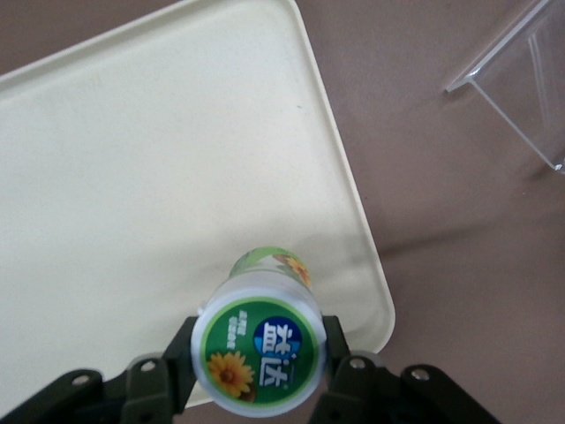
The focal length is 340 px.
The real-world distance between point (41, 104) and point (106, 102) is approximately 0.050 m.
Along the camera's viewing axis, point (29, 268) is 0.260 m out.
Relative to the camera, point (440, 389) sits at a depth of 0.092 m.
